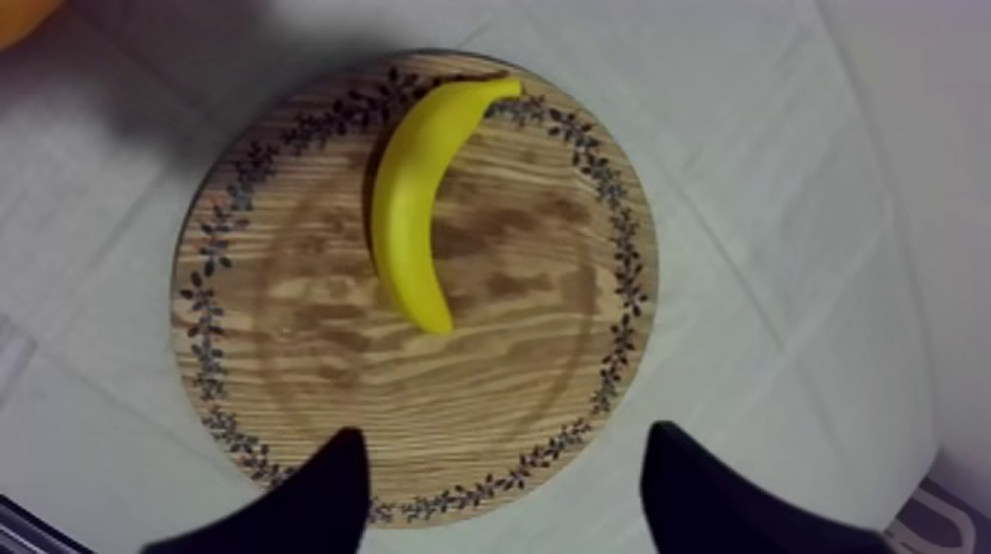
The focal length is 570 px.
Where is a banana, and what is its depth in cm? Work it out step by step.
Pixel: (412, 207)
Endpoints: (393, 302), (459, 80)
Size in the image = √((459 − 393)² + (302 − 80)²) = 232 px
True size ≈ 12.8 cm
Distance from the camera = focal length × true size ÷ size in the image = 570 × 12.8 ÷ 232 = 31.4 cm
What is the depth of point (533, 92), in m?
0.326
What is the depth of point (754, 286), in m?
0.461
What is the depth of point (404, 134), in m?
0.291
